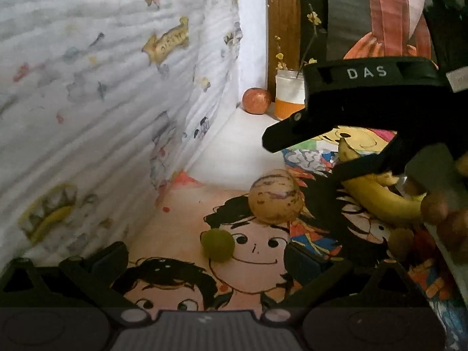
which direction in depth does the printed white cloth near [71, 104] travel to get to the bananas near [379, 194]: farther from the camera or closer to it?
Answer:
farther
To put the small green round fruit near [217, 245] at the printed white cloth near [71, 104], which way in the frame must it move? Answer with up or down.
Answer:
up
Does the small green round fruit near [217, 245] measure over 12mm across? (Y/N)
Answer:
Y
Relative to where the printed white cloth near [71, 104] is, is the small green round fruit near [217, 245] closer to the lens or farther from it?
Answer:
farther
